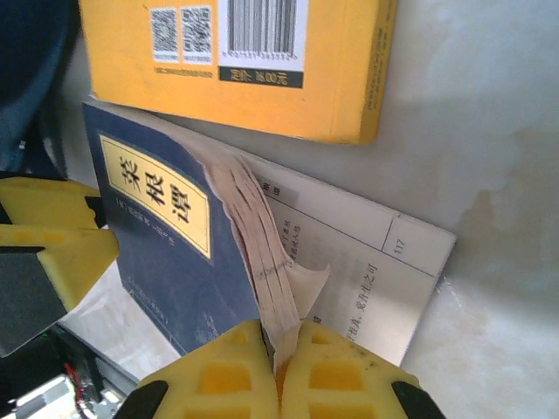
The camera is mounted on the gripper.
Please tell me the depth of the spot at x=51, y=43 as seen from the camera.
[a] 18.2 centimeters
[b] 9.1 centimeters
a
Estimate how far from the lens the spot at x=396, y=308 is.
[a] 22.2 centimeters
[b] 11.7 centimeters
b
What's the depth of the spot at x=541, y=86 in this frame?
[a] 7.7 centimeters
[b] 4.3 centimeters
a
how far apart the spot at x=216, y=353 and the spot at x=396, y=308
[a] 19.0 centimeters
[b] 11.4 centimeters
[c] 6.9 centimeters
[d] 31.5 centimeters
c
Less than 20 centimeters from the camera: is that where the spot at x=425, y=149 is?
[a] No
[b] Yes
b
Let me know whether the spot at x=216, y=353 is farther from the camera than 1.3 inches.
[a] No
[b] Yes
b
